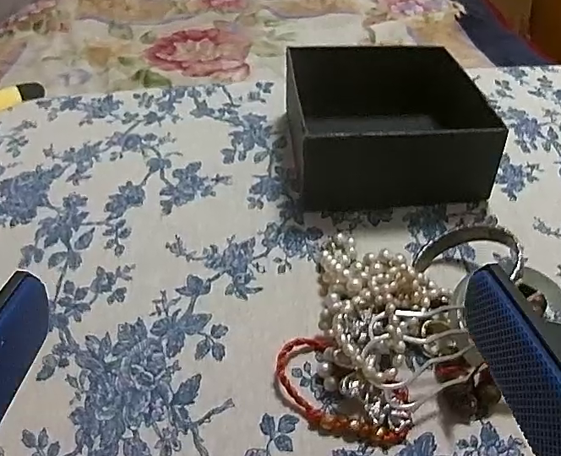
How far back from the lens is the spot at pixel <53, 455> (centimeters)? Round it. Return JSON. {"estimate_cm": 20}
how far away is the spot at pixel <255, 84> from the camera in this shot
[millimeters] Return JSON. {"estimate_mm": 447}
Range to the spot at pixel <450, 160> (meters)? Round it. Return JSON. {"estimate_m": 0.30}
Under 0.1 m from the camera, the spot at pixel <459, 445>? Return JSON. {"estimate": false}
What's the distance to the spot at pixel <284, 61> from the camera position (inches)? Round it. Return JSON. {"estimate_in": 45}
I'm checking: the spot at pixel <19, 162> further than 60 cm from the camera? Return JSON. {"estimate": false}
